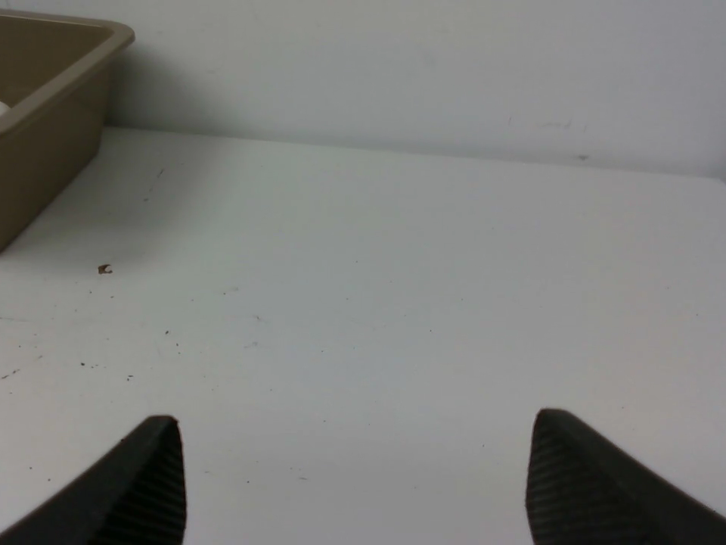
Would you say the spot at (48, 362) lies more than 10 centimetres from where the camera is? Yes.
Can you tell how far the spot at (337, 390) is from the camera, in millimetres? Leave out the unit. 339
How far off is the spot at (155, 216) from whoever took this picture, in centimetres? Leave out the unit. 46.5
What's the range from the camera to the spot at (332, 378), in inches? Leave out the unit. 13.6
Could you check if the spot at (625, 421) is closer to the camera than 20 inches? Yes.
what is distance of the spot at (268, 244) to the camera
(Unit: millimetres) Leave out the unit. 446
